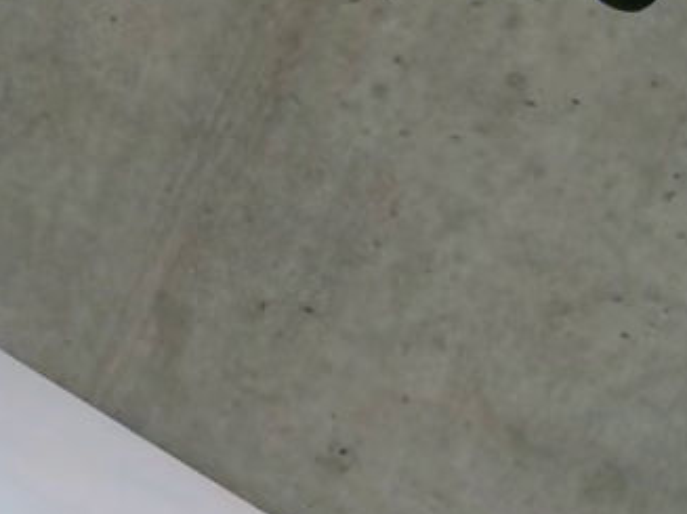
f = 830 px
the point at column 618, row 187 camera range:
64 cm.
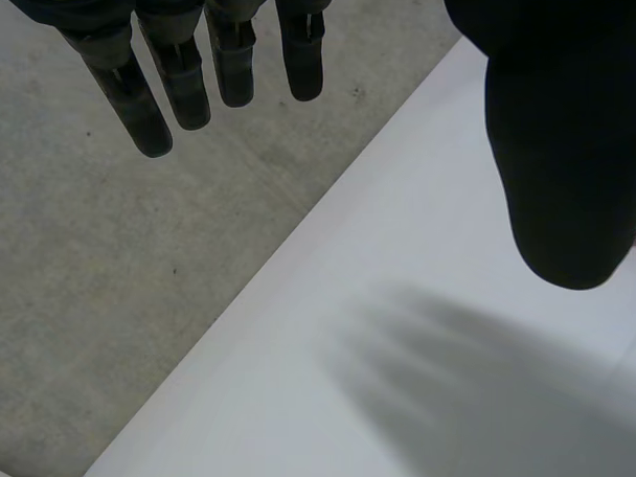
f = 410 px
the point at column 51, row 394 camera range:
58 cm.
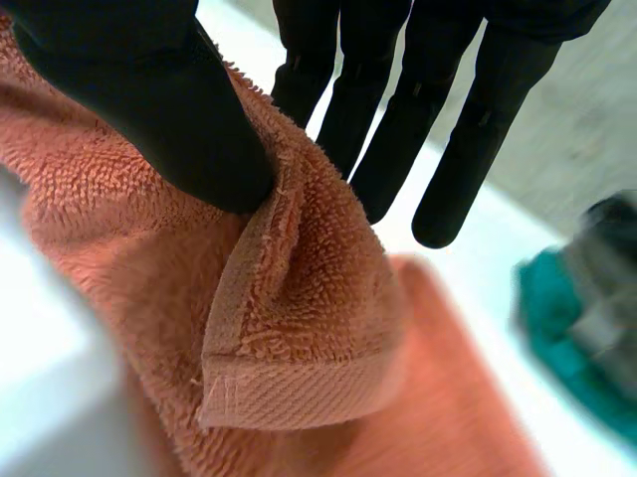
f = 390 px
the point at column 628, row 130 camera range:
54 cm.
